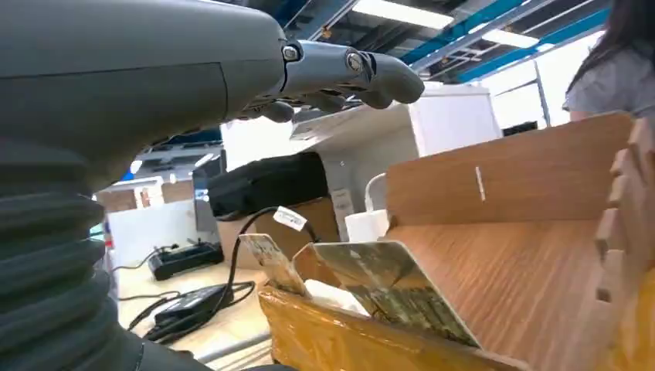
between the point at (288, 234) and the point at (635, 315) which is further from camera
My answer is the point at (288, 234).
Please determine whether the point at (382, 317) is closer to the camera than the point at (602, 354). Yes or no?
no
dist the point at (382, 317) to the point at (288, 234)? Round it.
Straight line: 21 in.
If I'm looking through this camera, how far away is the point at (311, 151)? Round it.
Depth: 28 in.
